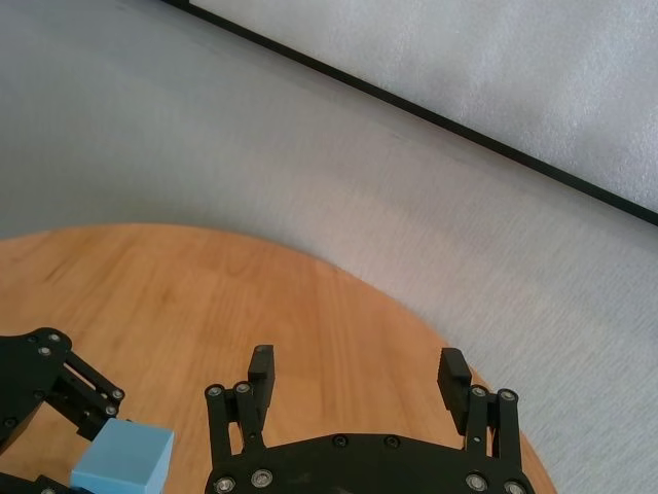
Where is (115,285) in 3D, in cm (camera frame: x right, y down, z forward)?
(-21.2, 3.6, 40.0)

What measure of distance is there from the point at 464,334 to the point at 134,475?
0.476 metres

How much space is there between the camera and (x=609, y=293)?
47.0 cm

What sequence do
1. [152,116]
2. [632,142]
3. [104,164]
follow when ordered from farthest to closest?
[104,164], [152,116], [632,142]

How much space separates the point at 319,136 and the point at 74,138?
0.489m

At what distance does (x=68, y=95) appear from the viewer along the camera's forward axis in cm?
71.0

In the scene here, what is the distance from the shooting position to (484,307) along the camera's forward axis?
535 millimetres

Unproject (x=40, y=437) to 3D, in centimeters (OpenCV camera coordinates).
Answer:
(-18.5, 12.1, 25.7)

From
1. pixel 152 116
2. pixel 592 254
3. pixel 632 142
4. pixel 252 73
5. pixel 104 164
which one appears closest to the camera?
pixel 632 142

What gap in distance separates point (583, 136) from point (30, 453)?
536 mm

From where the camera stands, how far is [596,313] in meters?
0.481

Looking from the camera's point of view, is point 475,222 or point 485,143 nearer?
point 485,143

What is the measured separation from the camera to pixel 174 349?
1.178ft

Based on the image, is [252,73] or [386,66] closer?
[386,66]

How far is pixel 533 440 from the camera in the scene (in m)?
0.561

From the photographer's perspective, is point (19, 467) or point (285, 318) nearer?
point (19, 467)

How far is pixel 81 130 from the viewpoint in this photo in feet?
2.376

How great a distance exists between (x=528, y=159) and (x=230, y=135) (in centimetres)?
41.1

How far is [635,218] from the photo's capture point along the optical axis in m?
0.437

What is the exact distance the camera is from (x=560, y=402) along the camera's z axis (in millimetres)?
530

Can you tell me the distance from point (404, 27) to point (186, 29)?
0.327 metres

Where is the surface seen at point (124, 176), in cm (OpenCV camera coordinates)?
(-36.5, -13.0, 72.1)

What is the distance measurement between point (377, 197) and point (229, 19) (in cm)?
30.1
